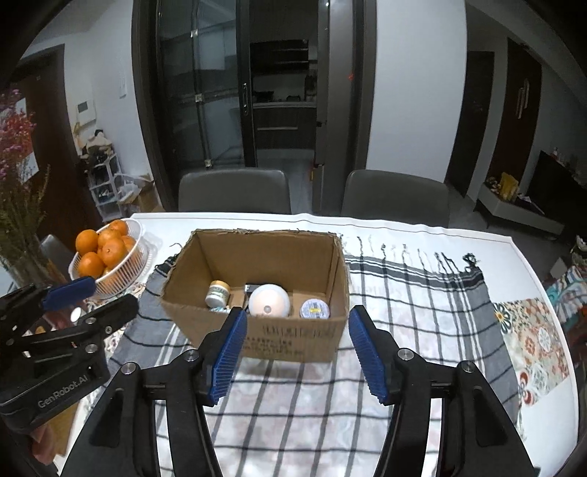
depth of the small jar at (217, 294)
1. 0.37 metres
2. 0.19 metres
Answer: 1.
How far away does the white round dome at (269, 300) sit from the point where this was shot?
1. 0.18 metres
2. 0.65 metres
3. 0.34 metres
Answer: 3.
What's the spatial distance between the white round dome at (269, 300) and the small jar at (217, 294)?
1. 0.10 metres
2. 0.03 metres
3. 0.05 metres
Answer: 1.
Determine whether the spot at (425, 181) is positioned farther from the camera than the spot at (271, 265).
1. No
2. Yes
Answer: 2.
